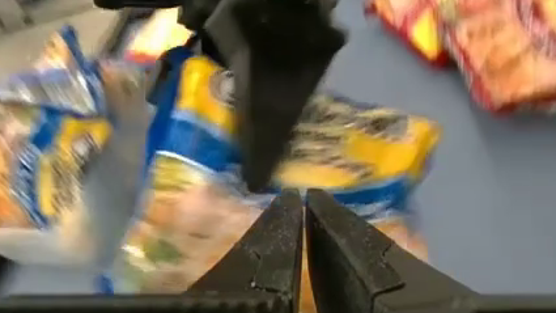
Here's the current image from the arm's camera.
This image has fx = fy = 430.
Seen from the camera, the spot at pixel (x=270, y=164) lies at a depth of 16.7 centimeters.
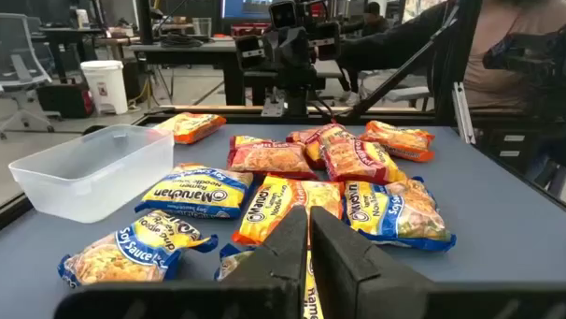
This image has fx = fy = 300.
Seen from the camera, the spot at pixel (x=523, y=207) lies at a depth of 40.9 centimeters.
